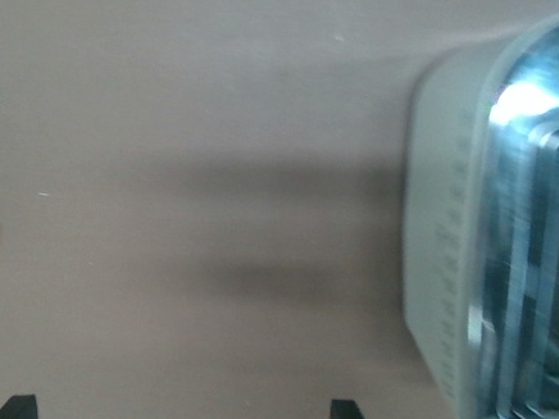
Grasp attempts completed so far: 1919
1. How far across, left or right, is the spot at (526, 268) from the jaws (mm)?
Right: 160 millimetres
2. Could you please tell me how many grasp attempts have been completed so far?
So far, 1919 grasp attempts have been completed.
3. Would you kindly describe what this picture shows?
A blurry close view shows a plain greyish-brown surface with soft shadows, part of a pale, glossy object on the right, and two dark gripper tips along the bottom edge.
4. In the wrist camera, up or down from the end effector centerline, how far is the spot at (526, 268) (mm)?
Up: 32 millimetres
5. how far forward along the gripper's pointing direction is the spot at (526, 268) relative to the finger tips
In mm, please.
About 78 millimetres
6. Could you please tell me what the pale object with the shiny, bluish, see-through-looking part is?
I can't be sure what it is, but it looks like a pale, rounded-edged casing or container with a glossy bluish face.
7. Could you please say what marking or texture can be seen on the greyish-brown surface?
It is mostly plain and smooth, with a few tiny pale specks and soft, dark shadow bands.
